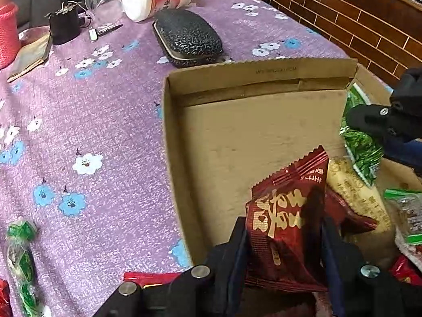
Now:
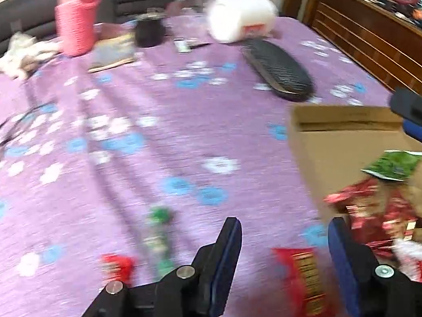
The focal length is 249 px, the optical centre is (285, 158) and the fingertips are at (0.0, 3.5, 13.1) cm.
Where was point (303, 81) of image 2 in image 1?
[207, 42]
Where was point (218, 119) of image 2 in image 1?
[101, 107]
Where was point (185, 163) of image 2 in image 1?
[55, 166]
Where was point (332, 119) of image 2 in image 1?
[234, 82]
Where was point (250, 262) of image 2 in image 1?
[99, 292]
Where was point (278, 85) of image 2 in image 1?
[176, 53]
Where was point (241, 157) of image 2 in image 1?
[113, 150]
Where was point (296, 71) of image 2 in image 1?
[201, 34]
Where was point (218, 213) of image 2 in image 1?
[75, 225]
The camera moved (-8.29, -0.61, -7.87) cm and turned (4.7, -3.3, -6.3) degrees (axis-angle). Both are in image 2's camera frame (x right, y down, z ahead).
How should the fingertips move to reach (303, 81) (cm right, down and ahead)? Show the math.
Same point in image 1: (207, 42)
Lens distortion: too large to triangulate
Estimated depth ≈ 32.8 cm
Right of the camera ≈ 2.5 cm
Down from the camera ≈ -10.6 cm
Offset = (right, down, depth) − fingertips = (2.5, -10.6, 32.8) − (0.0, 3.5, 13.1) = (2.5, -14.1, 19.7) cm
Between the fingers? no
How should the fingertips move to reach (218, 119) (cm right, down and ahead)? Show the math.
Same point in image 1: (101, 107)
Lens distortion: too large to triangulate
Estimated depth ≈ 28.0 cm
Right of the camera ≈ -7.8 cm
Down from the camera ≈ -4.6 cm
Offset = (right, down, depth) − fingertips = (-7.8, -4.6, 28.0) − (0.0, 3.5, 13.1) = (-7.8, -8.1, 14.9) cm
Between the fingers? no
